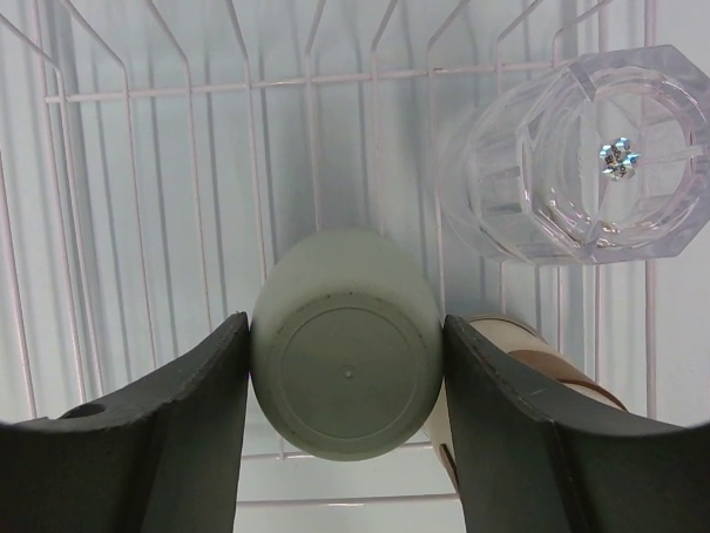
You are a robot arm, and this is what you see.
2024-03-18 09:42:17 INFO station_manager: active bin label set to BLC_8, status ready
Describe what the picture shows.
A gripper with two dark fingers holds an upside-down pale green cup over a white wire rack, with a clear faceted cup and a beige and brown cup-like item nearby.
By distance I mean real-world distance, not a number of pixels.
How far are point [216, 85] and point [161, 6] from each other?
2.0 inches.
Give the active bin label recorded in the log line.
BLC_8
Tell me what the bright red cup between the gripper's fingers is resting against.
The cup between the fingers is a pale grayish green, not bright red, and it is over a white wire rack.
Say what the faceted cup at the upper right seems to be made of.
It seems to be made of clear plastic or glass.
